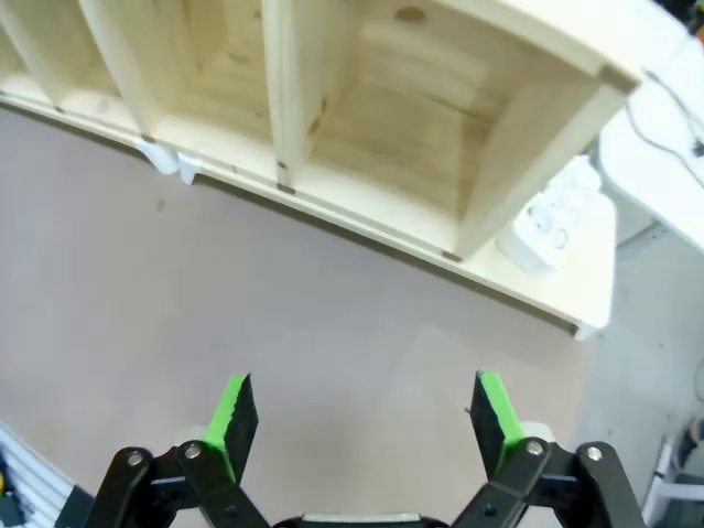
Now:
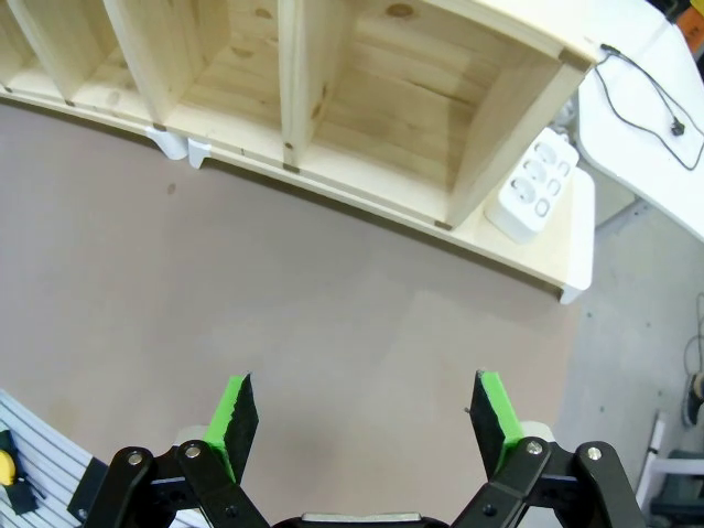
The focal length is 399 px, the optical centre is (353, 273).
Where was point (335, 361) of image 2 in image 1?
[328, 400]
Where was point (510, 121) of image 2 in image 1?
[531, 147]
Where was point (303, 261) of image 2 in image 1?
[297, 290]
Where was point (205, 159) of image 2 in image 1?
[196, 175]
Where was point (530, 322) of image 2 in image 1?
[541, 360]
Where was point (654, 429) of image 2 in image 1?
[661, 453]
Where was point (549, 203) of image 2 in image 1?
[568, 233]
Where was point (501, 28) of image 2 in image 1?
[526, 36]
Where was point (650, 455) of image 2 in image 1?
[656, 479]
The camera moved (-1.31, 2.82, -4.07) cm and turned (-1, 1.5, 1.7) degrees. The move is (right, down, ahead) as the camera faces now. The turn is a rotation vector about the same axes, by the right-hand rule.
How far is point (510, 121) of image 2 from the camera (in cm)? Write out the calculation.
Match in image 1: (531, 147)
Lens distortion: too large to triangulate
Estimated depth ≈ 29.9 cm
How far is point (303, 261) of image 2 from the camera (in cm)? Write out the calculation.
Match in image 1: (297, 290)
Lens distortion: small
With the camera's turn undone = (297, 290) rotated by (1, -1.5, -1.7) degrees = (287, 285)
Shift in y = 285 − 261 = 24 px
Pixels from centre = 285 − 273 = 12 px
Depth = (focal length × move down − pixels from centre × move ahead) / shift = (399 × 2.82 − 12 × (-4.07)) / 24 = (1125.18 − (-48.84)) / 24 = 1174.02 / 24 = 48.9 cm
